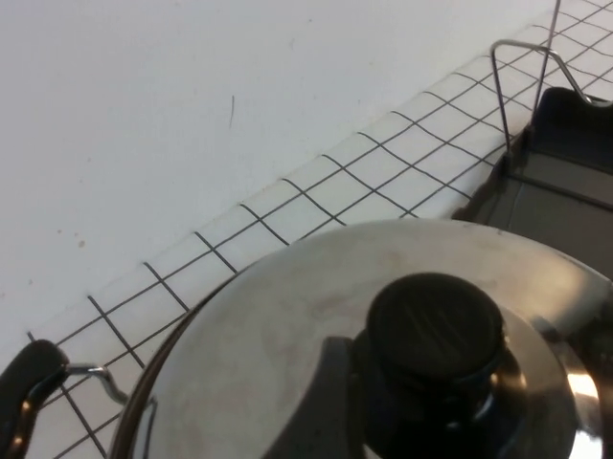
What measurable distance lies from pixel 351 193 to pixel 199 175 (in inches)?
6.27

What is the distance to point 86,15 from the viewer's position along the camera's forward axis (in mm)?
354

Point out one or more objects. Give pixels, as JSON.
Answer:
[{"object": "knob", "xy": [436, 326]}, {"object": "lid", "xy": [288, 335]}]

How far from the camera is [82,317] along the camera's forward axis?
1.542 ft

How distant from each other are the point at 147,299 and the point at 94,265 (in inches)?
2.27

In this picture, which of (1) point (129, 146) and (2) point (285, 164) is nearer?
(1) point (129, 146)

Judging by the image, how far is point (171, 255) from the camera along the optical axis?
1.646 ft

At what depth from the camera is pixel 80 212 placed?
0.42m

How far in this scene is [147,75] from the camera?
1.315 feet

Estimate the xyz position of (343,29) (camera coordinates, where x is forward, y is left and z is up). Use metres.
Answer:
(0.497, -0.034, 0.179)

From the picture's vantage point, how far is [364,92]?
0.55 meters

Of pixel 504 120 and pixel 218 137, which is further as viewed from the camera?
pixel 504 120

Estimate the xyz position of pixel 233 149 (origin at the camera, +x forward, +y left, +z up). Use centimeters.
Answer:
(48.7, 5.9, 7.4)

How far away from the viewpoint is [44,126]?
0.37 m

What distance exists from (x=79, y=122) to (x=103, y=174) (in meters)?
0.04

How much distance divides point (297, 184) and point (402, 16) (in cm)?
18.1

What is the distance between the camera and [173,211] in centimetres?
47.9

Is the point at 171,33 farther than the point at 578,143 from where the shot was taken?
No
